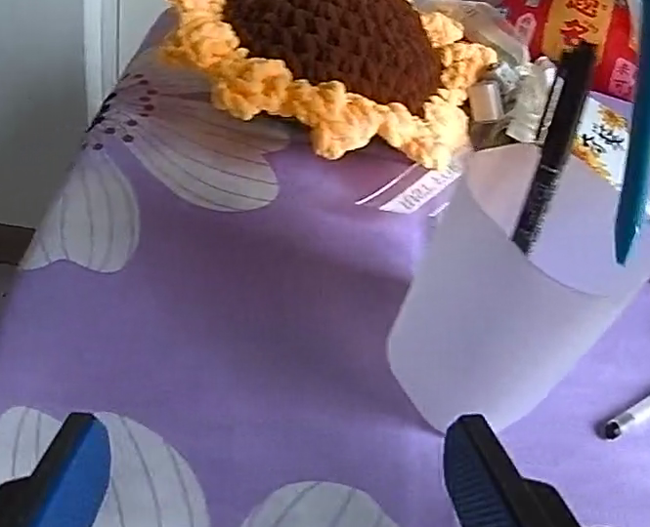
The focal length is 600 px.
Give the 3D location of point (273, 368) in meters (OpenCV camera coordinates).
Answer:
(-0.020, 0.041, 0.233)

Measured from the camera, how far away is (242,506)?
7.54 inches

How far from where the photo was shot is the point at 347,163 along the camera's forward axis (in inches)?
13.04

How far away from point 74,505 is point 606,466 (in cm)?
22.4

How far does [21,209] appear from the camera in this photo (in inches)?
31.27

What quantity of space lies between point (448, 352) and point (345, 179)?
14.3cm

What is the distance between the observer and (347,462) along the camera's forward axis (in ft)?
0.695

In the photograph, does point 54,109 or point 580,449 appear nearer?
point 580,449

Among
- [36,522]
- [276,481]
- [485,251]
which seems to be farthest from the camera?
[276,481]

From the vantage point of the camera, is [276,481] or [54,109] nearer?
[276,481]

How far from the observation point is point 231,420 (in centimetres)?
21.4

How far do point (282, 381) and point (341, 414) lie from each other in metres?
0.026

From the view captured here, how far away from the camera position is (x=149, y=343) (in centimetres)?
22.7

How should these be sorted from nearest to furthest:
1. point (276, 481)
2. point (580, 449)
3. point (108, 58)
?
point (276, 481) < point (580, 449) < point (108, 58)

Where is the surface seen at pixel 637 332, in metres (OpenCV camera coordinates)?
(0.171, 0.037, 0.295)

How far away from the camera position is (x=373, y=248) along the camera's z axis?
292 mm

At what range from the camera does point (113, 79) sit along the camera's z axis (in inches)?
27.37

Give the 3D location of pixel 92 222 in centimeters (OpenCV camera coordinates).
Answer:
(-10.7, -1.9, 26.3)

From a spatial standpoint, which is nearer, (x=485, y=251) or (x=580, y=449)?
(x=485, y=251)

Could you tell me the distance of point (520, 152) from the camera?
0.205m

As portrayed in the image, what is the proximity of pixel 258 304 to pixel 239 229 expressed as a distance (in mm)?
46

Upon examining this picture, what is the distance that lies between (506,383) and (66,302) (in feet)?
0.573

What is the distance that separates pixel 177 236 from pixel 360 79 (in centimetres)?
12.4
